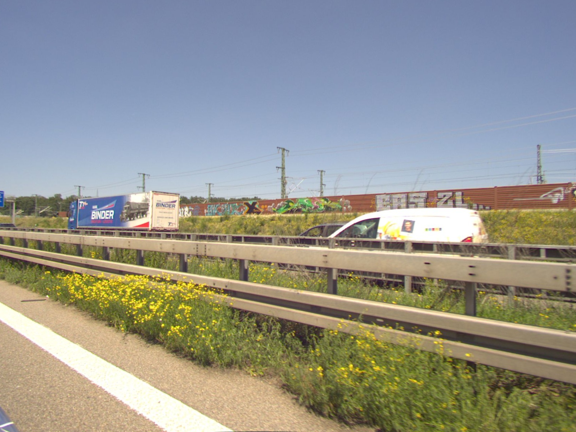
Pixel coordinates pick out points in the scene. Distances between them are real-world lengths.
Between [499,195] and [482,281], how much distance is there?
3437cm

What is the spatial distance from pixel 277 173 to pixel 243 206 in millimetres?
9524

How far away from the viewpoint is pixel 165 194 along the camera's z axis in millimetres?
25243

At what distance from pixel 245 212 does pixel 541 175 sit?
46.4 m

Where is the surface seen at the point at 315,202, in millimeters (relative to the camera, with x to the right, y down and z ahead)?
(3310, -1644, 44355)

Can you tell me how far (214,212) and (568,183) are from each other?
1667 inches

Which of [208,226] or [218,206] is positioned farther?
[218,206]

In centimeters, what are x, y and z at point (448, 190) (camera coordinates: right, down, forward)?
(1515, -232, 3531)

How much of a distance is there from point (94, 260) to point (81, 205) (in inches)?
1189

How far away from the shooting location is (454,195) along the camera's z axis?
35017 mm

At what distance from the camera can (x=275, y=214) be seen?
48116mm

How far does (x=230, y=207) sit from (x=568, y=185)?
38.7m

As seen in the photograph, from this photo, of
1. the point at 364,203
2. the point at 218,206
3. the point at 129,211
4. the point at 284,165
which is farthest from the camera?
the point at 284,165

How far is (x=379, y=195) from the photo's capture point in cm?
3947

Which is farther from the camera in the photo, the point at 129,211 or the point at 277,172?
the point at 277,172

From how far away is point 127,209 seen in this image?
2867 centimetres

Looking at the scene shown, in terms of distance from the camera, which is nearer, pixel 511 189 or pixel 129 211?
pixel 129 211

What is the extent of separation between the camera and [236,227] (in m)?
45.8

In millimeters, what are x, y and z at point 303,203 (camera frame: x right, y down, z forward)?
(1833, -1523, 45452)

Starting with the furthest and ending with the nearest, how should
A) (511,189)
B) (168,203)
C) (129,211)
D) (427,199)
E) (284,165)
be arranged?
(284,165) → (427,199) → (511,189) → (129,211) → (168,203)

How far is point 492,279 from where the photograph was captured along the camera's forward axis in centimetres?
285

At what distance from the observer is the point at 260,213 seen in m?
49.7

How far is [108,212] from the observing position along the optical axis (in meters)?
30.7
